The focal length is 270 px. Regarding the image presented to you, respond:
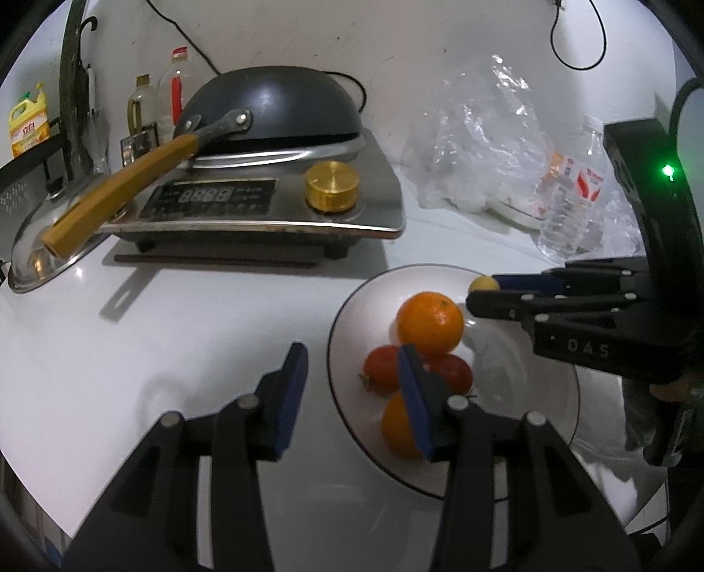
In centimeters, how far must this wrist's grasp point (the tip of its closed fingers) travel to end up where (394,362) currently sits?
2.8

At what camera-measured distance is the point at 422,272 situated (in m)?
0.208

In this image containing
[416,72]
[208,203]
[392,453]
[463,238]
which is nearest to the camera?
[392,453]

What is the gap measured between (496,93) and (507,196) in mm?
162

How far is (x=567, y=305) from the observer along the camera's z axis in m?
0.095

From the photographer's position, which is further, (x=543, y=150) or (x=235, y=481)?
(x=543, y=150)

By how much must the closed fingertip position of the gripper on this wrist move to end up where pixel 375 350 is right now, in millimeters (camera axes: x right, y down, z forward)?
(15, 3, 20)

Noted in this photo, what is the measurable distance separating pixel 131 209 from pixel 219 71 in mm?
479

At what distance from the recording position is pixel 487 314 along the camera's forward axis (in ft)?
0.500

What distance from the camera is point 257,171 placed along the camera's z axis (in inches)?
8.75

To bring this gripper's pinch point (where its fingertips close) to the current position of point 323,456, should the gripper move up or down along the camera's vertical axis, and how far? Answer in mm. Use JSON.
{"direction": "down", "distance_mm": 59}

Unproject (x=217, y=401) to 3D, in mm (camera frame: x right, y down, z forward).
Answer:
(-82, 72, 141)

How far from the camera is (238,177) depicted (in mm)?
212

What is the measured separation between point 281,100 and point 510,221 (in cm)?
39.2

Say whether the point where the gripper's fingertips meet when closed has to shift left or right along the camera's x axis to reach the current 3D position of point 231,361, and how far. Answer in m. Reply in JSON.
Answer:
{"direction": "left", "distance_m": 0.080}

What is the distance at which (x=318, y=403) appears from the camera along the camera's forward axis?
0.151 m

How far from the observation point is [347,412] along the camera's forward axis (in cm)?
11.7

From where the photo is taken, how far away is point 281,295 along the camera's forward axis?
0.713 ft

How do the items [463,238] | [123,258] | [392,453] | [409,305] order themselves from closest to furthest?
[392,453]
[409,305]
[123,258]
[463,238]

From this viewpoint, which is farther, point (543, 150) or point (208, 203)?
point (543, 150)

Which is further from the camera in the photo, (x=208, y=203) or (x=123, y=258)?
(x=123, y=258)

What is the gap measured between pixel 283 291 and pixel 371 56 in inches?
20.76

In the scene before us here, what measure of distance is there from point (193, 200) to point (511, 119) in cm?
36.1

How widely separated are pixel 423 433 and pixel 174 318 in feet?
0.658

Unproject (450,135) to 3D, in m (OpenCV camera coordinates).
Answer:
(0.138, -0.204, 0.309)

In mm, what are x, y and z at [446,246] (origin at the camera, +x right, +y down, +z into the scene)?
(115, -45, 304)

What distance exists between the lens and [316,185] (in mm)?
173
